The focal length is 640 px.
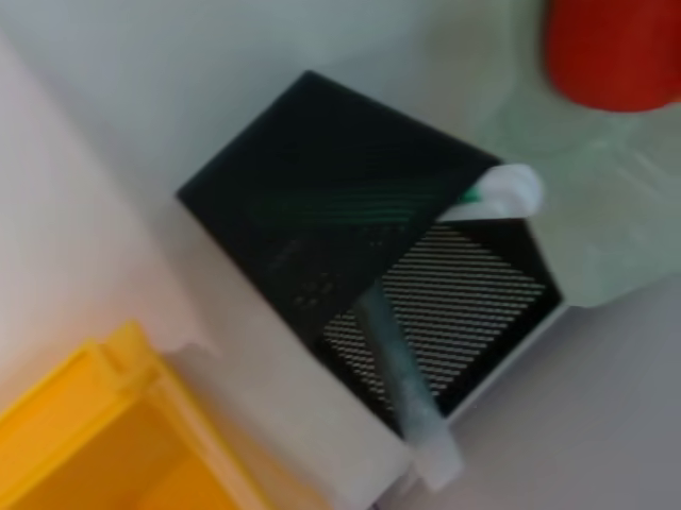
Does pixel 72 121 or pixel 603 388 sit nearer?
pixel 72 121

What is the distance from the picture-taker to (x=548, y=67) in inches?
11.88

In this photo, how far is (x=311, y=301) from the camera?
175 millimetres

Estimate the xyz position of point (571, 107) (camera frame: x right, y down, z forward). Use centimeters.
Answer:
(11.4, -7.6, 32.9)

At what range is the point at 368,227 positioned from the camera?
0.179m

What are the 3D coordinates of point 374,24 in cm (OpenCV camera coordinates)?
(1.0, -9.2, 25.5)

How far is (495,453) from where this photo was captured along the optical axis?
0.402 m

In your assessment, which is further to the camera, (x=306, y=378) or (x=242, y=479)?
(x=306, y=378)

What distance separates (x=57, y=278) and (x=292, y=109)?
0.105m

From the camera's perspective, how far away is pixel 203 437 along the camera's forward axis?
192 mm

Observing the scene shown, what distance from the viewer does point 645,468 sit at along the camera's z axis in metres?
0.355

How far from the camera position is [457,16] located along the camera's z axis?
273 millimetres

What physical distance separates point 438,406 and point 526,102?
0.169 meters

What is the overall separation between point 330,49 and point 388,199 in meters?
0.096

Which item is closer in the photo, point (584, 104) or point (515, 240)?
point (515, 240)

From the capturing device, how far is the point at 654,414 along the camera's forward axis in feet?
1.212

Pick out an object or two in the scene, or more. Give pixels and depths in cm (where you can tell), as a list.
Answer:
- yellow bin [105,436]
- grey stick [399,372]: 22.1 cm
- pen holder [309,201]: 20.0 cm
- orange [611,49]: 27.2 cm

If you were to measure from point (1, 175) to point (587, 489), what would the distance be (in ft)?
1.080
